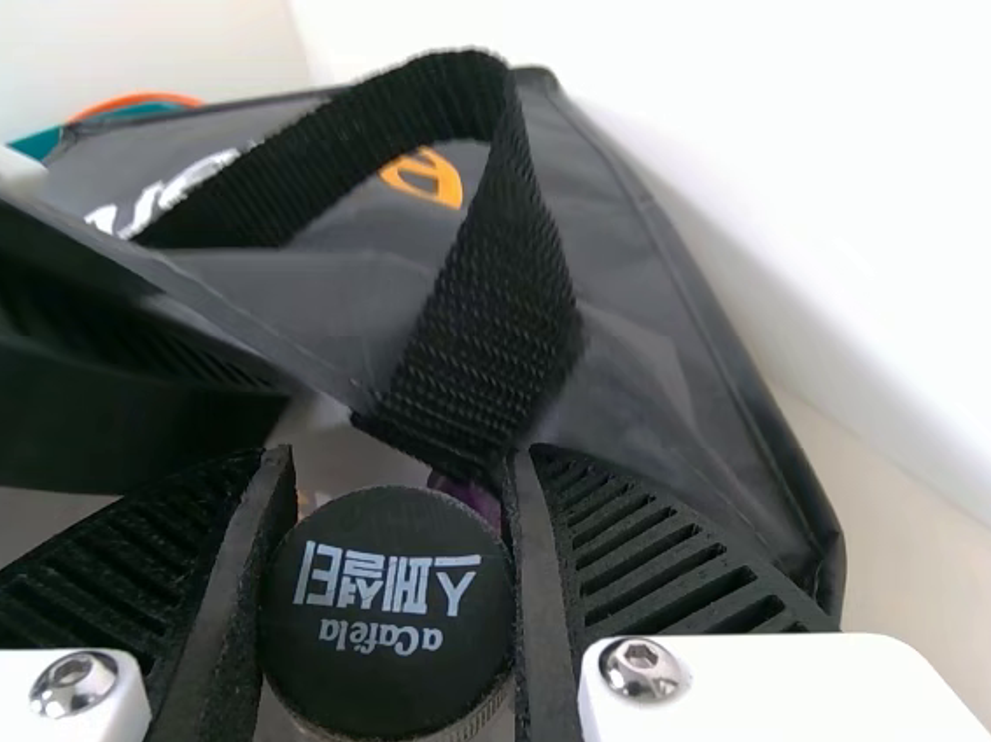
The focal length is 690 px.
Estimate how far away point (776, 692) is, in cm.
6.2
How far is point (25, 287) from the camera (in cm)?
10.3
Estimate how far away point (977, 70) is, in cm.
23.2
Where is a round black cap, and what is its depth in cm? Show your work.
Location: (386, 594)
Edge pixels: (386, 487), (386, 741)
Apparent size = 741 - 487 = 254 px
Real size: about 3.4 cm
Distance from the camera = focal length * real size / apparent size = 690 * 3.4 / 254 = 9.2 cm
